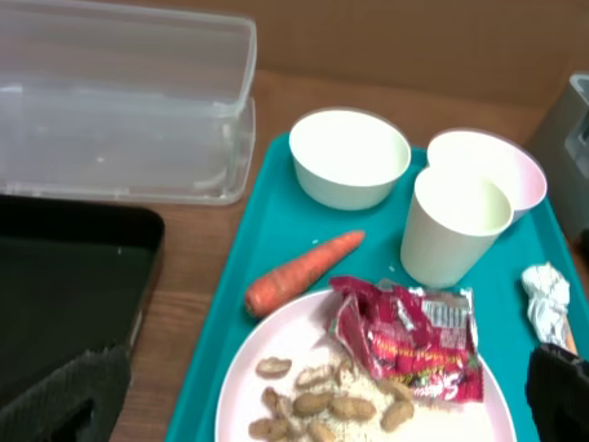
> If I want to set a napkin beside the cup on the side away from the carrot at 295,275, which side of the cup is that in the image, right or left?
1. right
2. left
1.
> Measured horizontally, which is nearer the right border of the photo: the cup or the carrot?
1. the carrot
2. the cup
2.
> Would cropping away the right half of the photo leave the part of the black tray at 36,268 in it?
1. no
2. yes
2.
